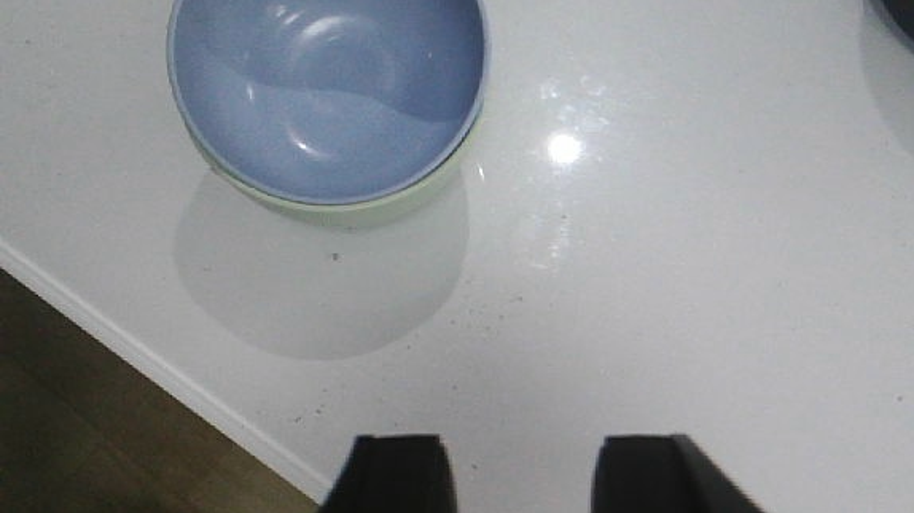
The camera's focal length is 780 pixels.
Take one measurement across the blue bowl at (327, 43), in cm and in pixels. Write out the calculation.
True size: about 13.3 cm
Edges: (169, 65), (486, 65)
Size in the image = 486 - 169 = 317 px
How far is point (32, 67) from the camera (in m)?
0.408
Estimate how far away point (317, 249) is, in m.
0.379
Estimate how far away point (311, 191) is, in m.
0.366
